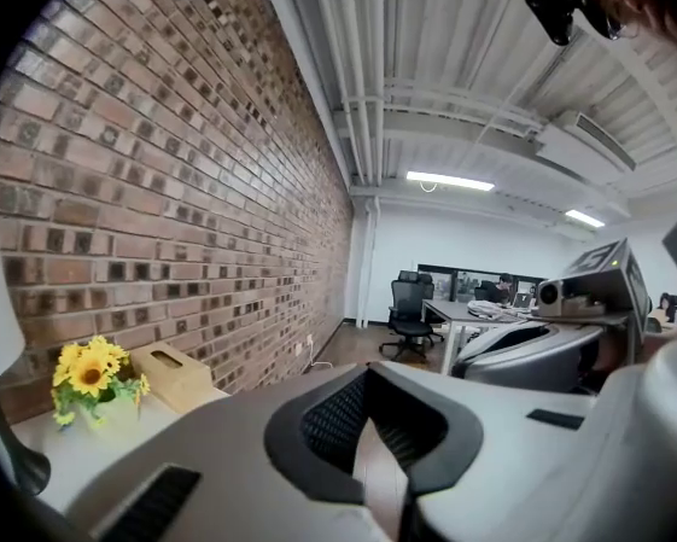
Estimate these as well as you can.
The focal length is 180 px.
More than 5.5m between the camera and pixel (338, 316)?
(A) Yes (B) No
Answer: (B)
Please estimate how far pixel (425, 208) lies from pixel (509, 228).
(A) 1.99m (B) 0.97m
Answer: (A)
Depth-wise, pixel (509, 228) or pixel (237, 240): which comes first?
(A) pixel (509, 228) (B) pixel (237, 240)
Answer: (B)
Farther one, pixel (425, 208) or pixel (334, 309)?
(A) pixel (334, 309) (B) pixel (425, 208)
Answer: (B)
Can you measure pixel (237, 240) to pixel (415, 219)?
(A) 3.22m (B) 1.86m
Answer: (A)
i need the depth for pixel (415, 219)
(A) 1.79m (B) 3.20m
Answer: (B)
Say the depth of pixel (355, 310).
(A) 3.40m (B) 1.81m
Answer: (A)
